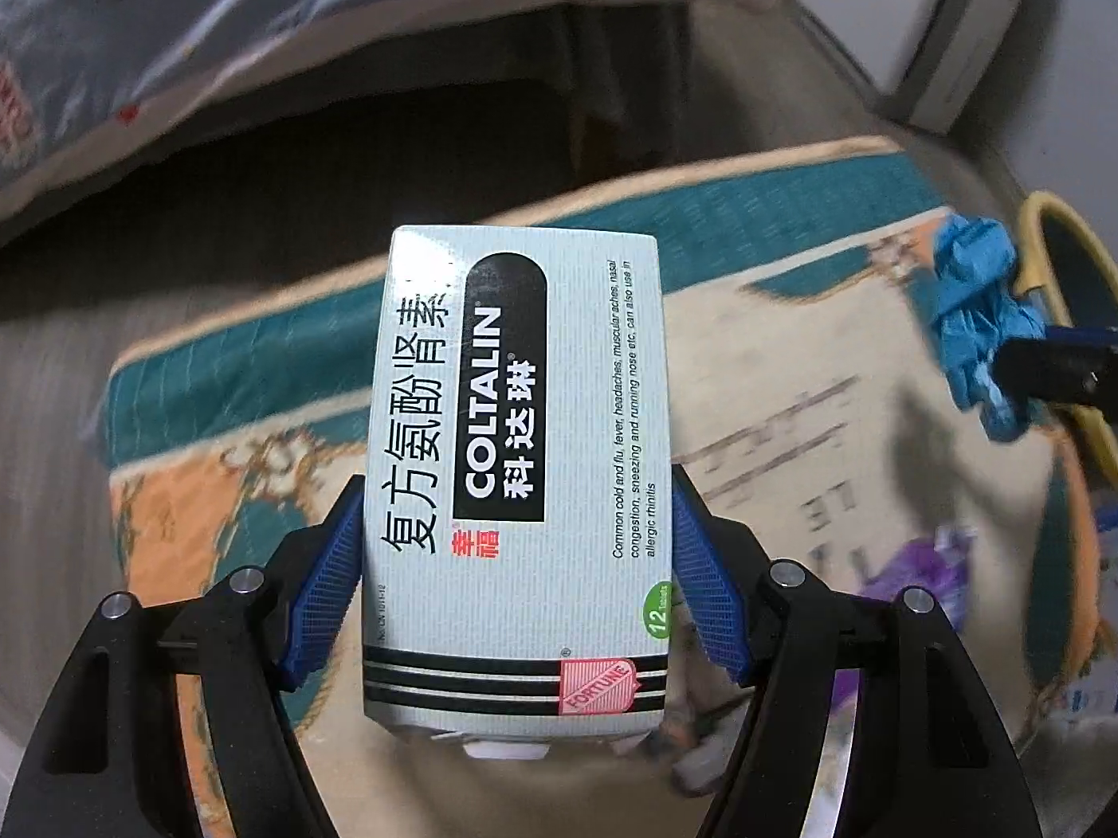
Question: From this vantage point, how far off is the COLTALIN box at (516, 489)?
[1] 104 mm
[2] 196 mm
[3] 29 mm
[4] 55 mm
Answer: [1] 104 mm

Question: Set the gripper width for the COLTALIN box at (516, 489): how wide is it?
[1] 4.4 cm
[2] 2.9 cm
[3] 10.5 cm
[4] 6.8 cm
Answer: [4] 6.8 cm

